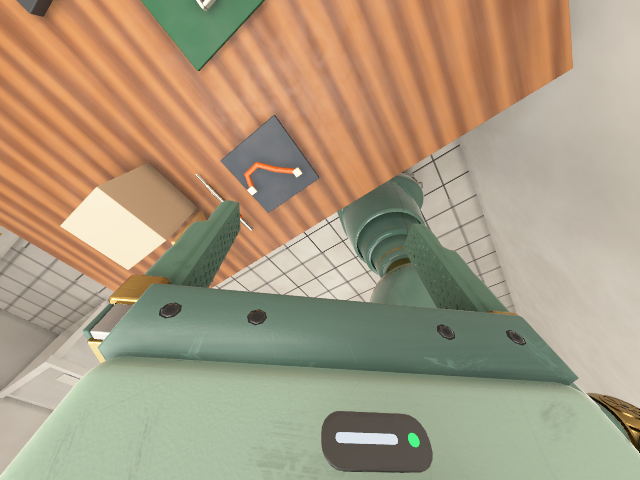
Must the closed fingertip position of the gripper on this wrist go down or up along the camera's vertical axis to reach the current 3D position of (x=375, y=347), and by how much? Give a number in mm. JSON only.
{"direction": "down", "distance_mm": 35}

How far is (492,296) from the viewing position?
0.098 m

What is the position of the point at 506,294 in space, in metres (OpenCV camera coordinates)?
(1.574, 0.460, 1.953)

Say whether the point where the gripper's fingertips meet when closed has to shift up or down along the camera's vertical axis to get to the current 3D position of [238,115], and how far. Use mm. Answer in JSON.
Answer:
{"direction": "up", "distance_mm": 229}

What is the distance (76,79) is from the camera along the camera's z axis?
1.346ft

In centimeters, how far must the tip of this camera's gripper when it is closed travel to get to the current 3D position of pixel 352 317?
9.5

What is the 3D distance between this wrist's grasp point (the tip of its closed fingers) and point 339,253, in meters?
1.559

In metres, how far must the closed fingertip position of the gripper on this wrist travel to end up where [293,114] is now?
0.375

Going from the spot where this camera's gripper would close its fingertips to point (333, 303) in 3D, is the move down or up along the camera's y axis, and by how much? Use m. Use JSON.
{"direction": "down", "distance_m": 0.027}

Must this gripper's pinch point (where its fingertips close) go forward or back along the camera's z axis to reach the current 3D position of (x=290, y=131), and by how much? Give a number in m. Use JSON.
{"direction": "forward", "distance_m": 0.307}

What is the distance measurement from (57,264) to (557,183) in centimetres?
295.1

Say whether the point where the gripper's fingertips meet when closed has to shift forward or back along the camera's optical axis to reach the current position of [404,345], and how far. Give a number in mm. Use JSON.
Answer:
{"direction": "back", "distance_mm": 95}

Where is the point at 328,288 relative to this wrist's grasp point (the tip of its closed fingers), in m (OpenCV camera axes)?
(0.066, 0.408, 1.752)

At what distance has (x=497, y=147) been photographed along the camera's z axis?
95.4 cm

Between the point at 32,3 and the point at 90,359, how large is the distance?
9.353ft

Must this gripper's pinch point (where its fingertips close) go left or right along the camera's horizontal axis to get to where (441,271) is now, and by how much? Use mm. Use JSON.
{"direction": "right", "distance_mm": 57}

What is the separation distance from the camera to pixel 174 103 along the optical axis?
43.2 cm

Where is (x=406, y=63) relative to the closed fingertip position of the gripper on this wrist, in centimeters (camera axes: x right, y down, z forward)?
(14.5, -29.6, 24.7)

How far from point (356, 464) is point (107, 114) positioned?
639 millimetres

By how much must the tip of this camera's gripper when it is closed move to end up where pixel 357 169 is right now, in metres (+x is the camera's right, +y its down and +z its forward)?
(0.077, -0.144, 0.350)
